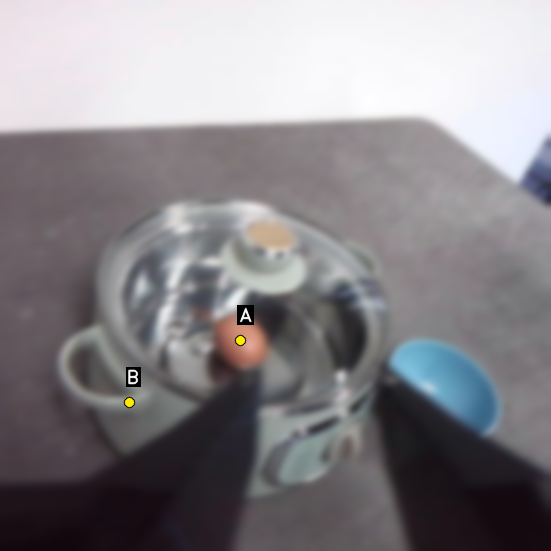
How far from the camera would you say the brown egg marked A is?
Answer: 461mm
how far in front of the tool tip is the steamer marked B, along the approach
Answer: 181mm
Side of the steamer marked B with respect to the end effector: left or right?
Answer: Left
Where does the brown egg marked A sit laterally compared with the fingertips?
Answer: Left: 70mm
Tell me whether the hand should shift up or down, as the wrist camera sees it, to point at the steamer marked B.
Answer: Down
